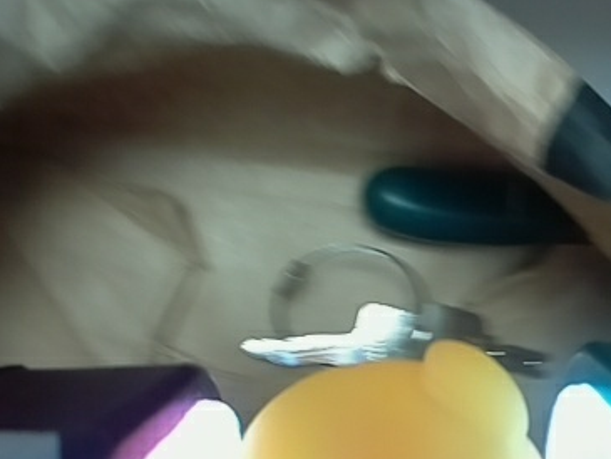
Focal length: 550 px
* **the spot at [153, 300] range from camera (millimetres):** 202
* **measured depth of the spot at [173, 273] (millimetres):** 203
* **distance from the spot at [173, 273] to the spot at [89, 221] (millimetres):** 36
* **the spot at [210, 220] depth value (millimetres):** 204
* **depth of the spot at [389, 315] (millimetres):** 196
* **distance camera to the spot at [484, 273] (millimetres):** 197
